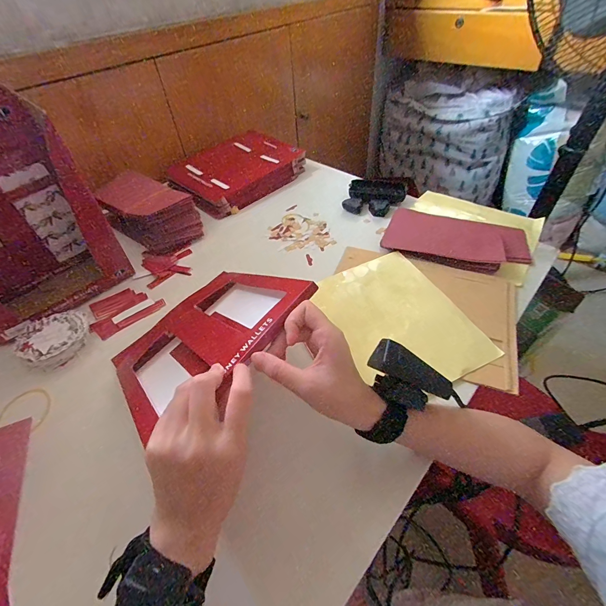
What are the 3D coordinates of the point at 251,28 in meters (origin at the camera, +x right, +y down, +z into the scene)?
(-0.127, -0.677, 0.794)

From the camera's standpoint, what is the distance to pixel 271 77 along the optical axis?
35.14 inches

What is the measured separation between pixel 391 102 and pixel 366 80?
4.97 inches

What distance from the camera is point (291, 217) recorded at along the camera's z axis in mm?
630

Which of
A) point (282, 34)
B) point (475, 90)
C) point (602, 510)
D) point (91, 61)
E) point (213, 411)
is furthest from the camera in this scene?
point (475, 90)

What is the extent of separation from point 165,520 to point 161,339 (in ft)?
0.678

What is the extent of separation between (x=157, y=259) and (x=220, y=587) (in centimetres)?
46.4

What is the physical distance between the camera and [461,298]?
462 millimetres

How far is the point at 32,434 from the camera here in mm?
354

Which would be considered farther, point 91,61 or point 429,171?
point 429,171

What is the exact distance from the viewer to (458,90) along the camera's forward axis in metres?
1.171

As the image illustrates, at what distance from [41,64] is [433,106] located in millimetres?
1198

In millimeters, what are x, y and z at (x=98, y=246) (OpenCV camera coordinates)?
(-322, -89, 505)

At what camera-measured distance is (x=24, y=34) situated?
0.499m

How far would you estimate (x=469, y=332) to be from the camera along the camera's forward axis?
43.0cm

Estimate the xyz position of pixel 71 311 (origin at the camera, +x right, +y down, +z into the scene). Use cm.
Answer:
(-32.4, 1.2, 44.9)

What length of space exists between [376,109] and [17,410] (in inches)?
57.80

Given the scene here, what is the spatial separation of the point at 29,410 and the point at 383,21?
142.6 cm

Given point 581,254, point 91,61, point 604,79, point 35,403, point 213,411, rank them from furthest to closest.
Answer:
point 581,254
point 604,79
point 91,61
point 35,403
point 213,411

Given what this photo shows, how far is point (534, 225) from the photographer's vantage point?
22.47 inches

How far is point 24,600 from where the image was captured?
10.88 inches

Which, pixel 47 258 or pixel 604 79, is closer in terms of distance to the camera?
pixel 47 258

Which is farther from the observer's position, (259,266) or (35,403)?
(259,266)
